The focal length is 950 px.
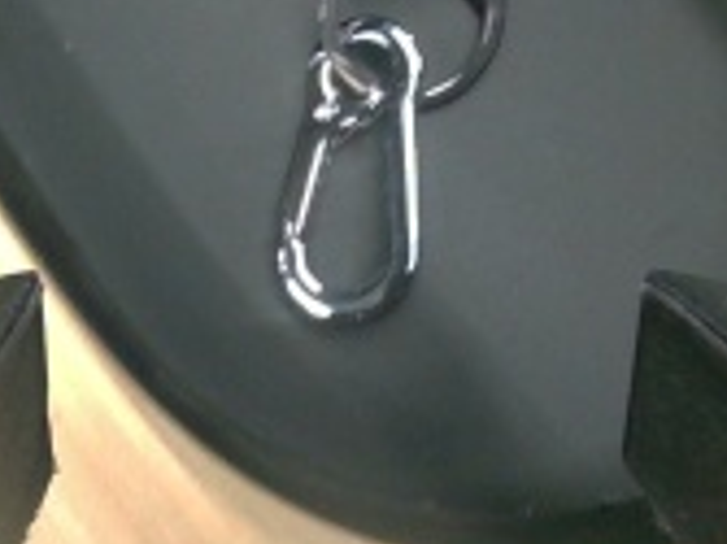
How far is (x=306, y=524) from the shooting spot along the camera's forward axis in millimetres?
154

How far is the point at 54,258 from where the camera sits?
0.15m

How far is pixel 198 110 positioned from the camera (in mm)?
157

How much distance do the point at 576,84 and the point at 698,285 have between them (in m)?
0.07

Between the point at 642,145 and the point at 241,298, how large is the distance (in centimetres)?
7.1

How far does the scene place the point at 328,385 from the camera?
0.511 feet

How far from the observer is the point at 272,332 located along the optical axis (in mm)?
156

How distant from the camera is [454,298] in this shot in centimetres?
15.8

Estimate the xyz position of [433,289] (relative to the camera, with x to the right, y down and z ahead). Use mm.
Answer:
(11, 3, 158)

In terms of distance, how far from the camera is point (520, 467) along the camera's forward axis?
157 millimetres

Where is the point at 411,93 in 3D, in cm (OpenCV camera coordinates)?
(0.7, -3.0, 16.0)

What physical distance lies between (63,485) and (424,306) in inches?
2.61

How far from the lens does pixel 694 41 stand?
16.4 cm

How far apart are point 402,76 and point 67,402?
7.8cm

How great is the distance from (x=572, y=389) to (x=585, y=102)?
4.7cm

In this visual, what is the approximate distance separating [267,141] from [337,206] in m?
0.02

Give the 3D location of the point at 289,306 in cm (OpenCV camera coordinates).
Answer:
(-1.3, 0.6, 15.6)

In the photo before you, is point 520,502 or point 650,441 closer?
point 650,441

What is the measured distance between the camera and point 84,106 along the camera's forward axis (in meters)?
0.15

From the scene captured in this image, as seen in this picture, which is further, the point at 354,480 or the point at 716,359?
the point at 354,480

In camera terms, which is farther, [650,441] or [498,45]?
[498,45]
